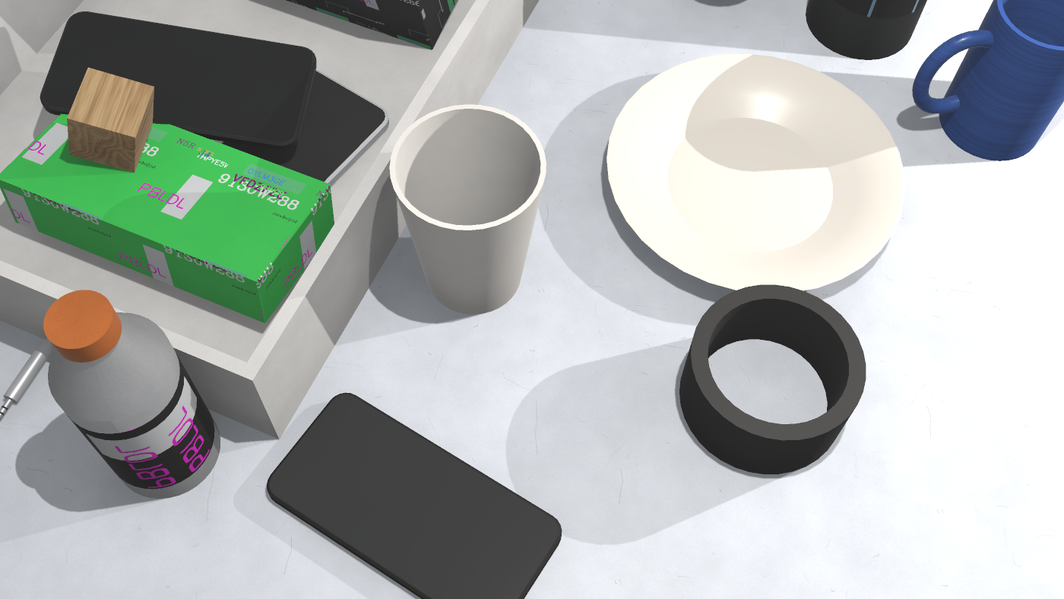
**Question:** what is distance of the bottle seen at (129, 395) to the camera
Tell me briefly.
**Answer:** About 51.5 centimeters.

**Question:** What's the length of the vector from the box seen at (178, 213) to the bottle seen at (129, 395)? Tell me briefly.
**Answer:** Around 15.5 centimeters, point to point.

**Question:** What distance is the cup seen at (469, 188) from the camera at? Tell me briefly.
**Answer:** Close to 65.8 centimeters.

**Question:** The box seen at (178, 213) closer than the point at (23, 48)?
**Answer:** yes

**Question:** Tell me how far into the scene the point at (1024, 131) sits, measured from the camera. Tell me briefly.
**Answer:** Roughly 70.6 centimeters.

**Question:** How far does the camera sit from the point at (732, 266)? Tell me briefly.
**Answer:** The depth is 67.3 centimeters.

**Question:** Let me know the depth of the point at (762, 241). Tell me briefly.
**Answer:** Its depth is about 69.2 centimeters.

